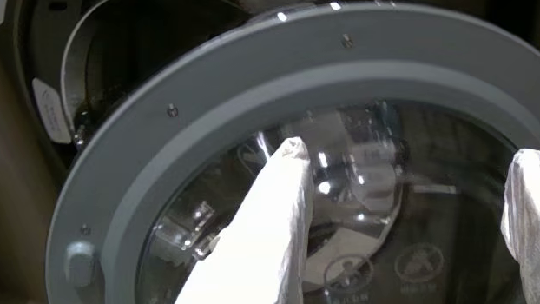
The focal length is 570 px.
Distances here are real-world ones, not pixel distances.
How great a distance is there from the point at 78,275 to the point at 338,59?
0.278 meters

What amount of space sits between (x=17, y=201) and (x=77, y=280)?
25.41 inches

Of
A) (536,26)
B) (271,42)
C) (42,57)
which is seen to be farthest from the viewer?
(42,57)

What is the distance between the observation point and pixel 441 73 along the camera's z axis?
45.0cm

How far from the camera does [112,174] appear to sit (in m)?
0.459

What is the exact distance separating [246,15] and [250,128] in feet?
0.826

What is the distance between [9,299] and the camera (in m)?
1.343

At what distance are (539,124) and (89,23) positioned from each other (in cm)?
56.0

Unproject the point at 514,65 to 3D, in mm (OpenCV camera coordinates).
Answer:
(202, -73, 460)

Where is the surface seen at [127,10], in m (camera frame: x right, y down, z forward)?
(-0.168, -0.168, 0.739)

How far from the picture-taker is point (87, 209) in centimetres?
47.3

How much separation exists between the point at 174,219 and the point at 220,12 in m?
0.277

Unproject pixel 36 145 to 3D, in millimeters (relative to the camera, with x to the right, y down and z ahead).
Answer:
(-365, -8, 979)

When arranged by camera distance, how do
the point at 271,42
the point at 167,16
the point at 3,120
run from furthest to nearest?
the point at 3,120, the point at 167,16, the point at 271,42

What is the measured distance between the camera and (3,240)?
3.882 ft

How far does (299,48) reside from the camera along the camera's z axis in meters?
0.423

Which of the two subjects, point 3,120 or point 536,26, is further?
point 3,120

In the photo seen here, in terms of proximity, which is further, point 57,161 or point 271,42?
point 57,161

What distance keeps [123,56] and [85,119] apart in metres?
0.139

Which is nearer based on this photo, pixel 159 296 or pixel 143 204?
pixel 143 204

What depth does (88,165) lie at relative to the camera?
0.452m

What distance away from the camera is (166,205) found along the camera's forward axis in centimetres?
48.3

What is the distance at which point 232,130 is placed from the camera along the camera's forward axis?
0.445 m
